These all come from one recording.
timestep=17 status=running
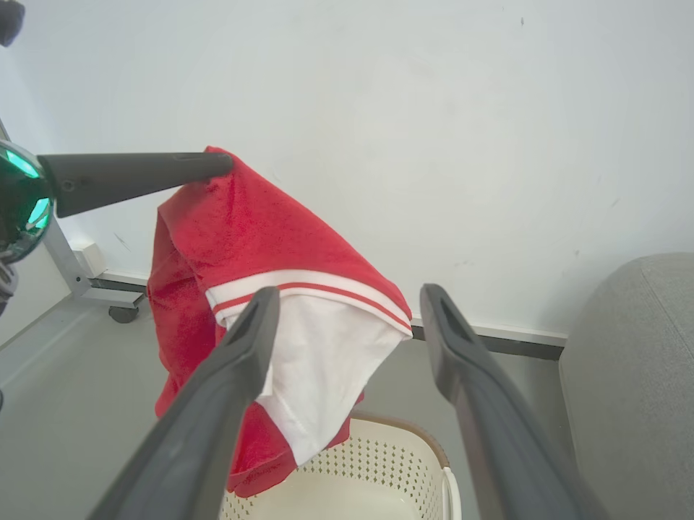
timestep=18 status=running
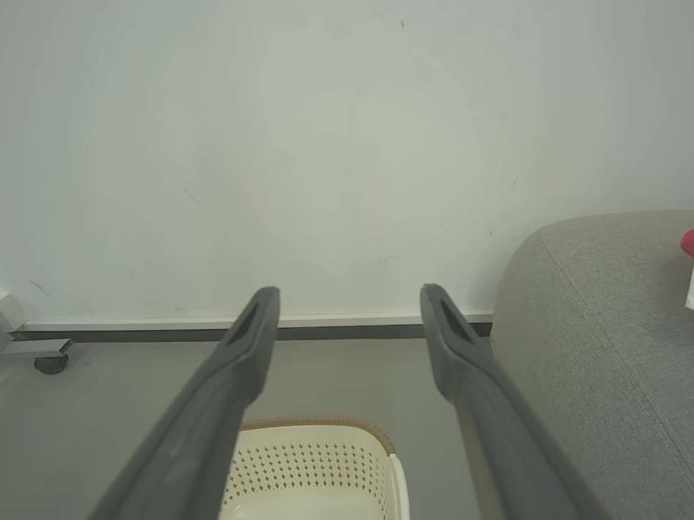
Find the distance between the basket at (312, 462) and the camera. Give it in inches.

Measured from the camera, the basket at (312, 462) is 20.7 in away.

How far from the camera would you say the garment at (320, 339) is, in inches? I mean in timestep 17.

Relative to the camera, the garment at (320, 339) sits at a depth of 8.5 in.

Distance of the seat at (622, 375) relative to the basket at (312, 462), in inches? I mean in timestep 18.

The real-world distance between the basket at (312, 462) and the seat at (622, 375) is approximately 17.2 in.

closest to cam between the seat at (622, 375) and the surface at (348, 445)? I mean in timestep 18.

Of the seat at (622, 375) and the surface at (348, 445), the shallower in depth is the seat at (622, 375).

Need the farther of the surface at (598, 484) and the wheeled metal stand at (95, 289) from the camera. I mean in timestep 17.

Ranking the surface at (598, 484) and the wheeled metal stand at (95, 289) by depth, the farther comes out as the wheeled metal stand at (95, 289).

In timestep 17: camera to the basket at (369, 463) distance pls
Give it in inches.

The camera is separated from the basket at (369, 463) by 20.6 in.

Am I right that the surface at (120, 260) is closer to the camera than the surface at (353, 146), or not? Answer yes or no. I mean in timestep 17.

no

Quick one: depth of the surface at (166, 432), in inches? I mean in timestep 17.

Seen from the camera, the surface at (166, 432) lies at a depth of 2.8 in.

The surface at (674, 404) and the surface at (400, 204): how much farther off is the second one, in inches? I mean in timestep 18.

From the viewpoint, the surface at (400, 204) is farther than the surface at (674, 404) by approximately 16.8 in.

